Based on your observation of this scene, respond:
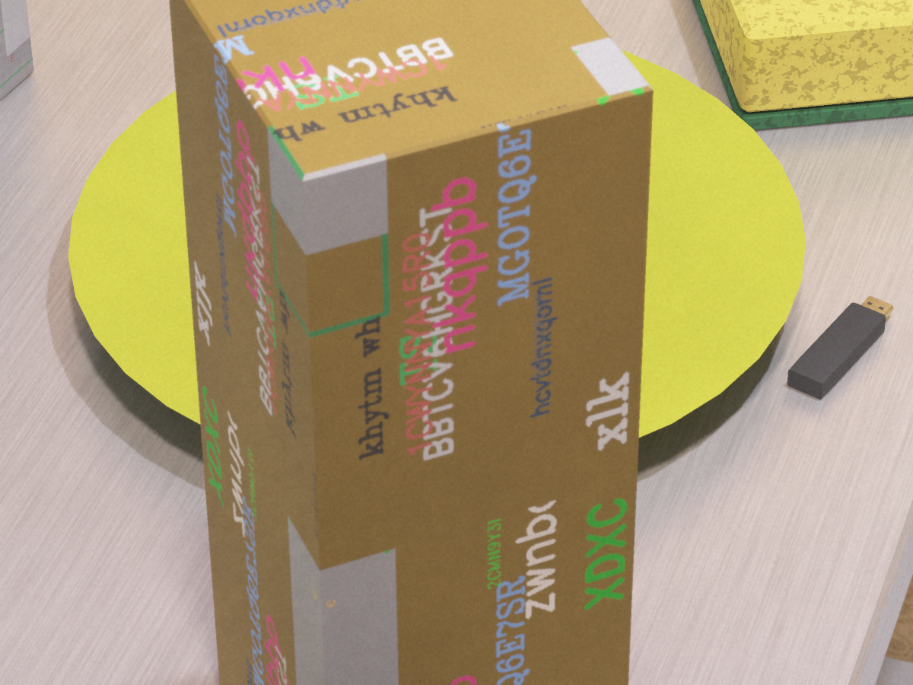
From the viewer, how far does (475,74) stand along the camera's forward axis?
629mm

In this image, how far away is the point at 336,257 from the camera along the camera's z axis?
619 mm

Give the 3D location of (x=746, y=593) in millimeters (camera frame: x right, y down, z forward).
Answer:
(73, 63, 818)

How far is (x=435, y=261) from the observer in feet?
2.067

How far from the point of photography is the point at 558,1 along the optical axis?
2.126 ft

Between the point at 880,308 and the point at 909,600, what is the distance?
29.22 inches

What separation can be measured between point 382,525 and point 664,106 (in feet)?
1.026

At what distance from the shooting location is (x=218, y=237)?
67.5 cm

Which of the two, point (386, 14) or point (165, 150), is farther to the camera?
point (165, 150)

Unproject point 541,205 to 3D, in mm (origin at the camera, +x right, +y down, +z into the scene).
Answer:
(17, -27, 632)

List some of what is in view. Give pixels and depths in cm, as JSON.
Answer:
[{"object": "plug", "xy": [839, 347], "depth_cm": 88.2}]

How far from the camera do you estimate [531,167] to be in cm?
62.5

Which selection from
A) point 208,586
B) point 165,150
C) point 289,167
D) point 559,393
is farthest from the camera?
point 165,150

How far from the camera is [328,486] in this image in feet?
2.150

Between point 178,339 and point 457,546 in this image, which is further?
point 178,339

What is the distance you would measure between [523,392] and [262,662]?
11.6 centimetres

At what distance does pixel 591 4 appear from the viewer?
1019 mm

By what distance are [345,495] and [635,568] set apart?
0.596 feet
